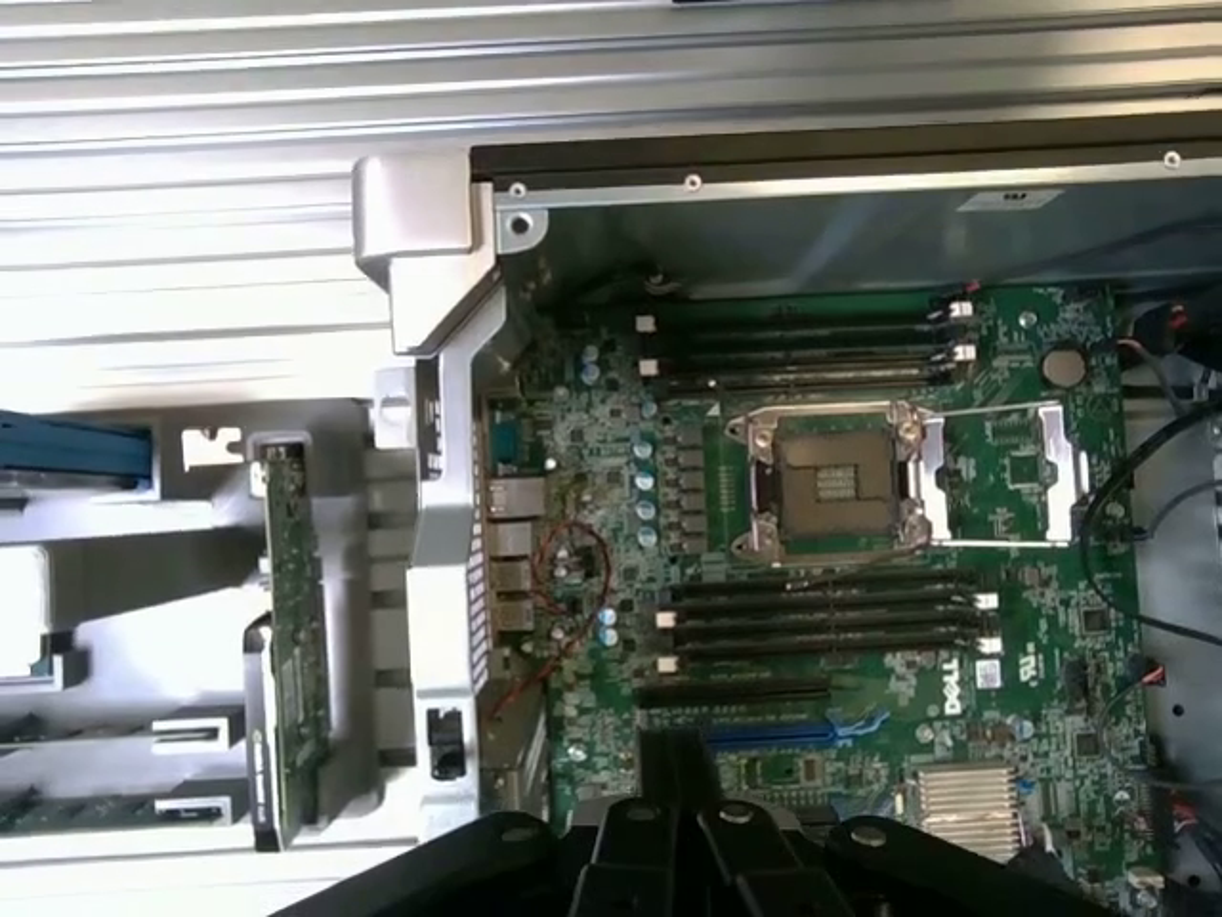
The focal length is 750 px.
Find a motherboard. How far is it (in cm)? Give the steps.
Pixel: (783, 520)
Edge pixels: (808, 296), (823, 819)
Size in the image = √((823 - 808)² + (819 - 296)²) = 523 px
Physical size ≈ 25.0 cm
Depth = focal length × physical size / size in the image = 750 × 25.0 / 523 = 35.9 cm
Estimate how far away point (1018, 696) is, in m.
0.358
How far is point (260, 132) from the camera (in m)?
0.390
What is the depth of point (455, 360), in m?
0.228
